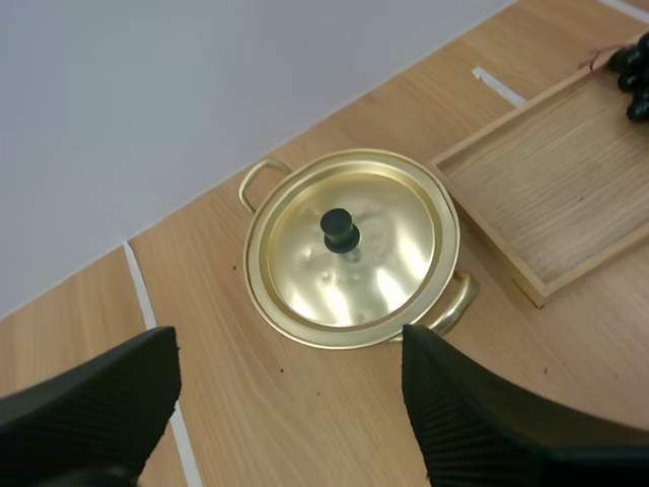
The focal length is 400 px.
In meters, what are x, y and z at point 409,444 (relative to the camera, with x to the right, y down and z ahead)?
(0.059, 0.154, 0.297)

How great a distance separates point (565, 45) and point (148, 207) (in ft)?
1.64

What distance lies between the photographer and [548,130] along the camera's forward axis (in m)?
0.38

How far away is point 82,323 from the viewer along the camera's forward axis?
17.05 inches

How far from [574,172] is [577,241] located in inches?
2.73

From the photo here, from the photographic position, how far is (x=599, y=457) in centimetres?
4.7

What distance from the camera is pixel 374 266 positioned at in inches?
11.42

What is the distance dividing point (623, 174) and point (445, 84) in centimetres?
20.5

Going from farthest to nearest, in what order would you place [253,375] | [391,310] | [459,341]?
1. [253,375]
2. [459,341]
3. [391,310]

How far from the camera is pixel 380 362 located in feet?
1.08

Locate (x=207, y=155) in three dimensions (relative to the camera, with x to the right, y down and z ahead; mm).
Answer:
(-138, -97, 438)

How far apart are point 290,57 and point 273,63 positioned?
0.02m

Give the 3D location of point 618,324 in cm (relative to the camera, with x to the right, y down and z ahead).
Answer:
(21.7, 6.2, 29.5)

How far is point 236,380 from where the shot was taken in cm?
35.7

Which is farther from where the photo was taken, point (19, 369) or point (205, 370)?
point (19, 369)

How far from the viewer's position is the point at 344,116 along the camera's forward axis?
18.48 inches

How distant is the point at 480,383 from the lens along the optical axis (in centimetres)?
7.7

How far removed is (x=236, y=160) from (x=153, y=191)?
0.324 feet

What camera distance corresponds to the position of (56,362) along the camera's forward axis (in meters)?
0.42

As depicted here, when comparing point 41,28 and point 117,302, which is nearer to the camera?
point 41,28

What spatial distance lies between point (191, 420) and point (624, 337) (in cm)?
36.0

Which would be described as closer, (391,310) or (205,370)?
(391,310)

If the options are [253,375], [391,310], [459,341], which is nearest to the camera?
[391,310]
